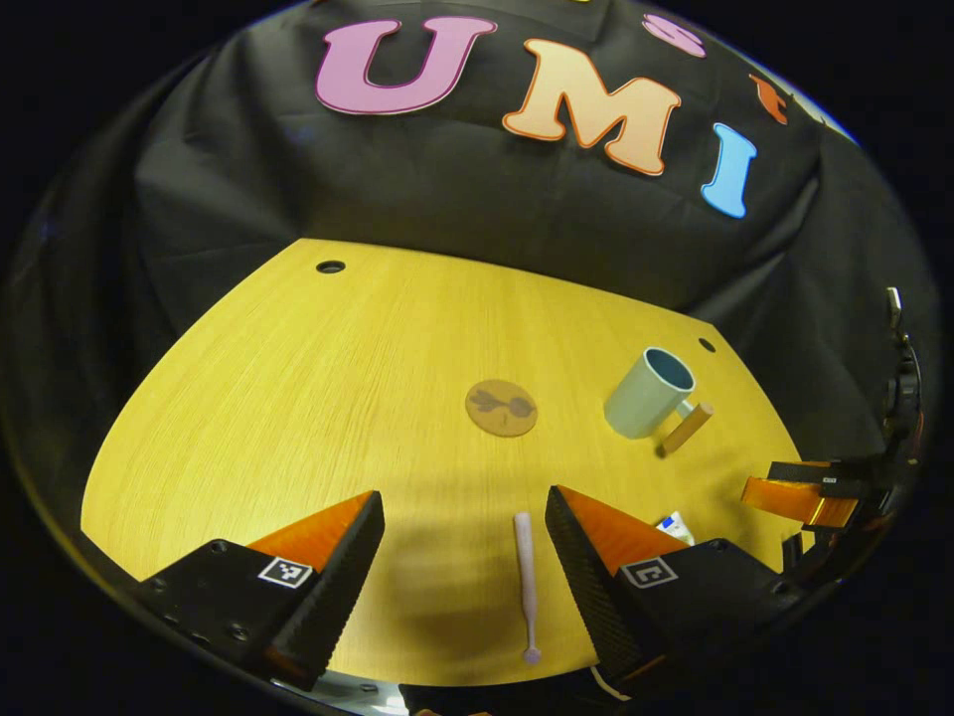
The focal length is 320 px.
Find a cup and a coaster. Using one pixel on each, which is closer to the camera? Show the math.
Cup: pixel (648, 391), depth ≈ 29.7 cm
Coaster: pixel (501, 407), depth ≈ 33.9 cm
Comparison: 29.7 < 33.9
Answer: cup
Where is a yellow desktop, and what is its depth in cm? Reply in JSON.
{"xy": [349, 399], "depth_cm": 31.1}
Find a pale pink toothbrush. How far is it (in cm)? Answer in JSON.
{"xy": [526, 582], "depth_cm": 19.4}
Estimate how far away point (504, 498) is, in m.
0.260
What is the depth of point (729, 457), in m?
0.318
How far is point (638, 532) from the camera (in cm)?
9.4
